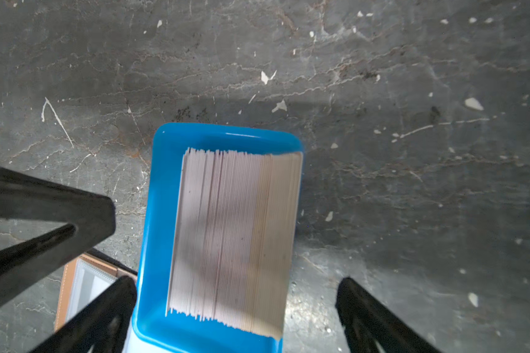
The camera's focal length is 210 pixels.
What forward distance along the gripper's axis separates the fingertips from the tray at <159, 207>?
1.9 inches.
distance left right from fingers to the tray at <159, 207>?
Approximately 2.1 inches left.
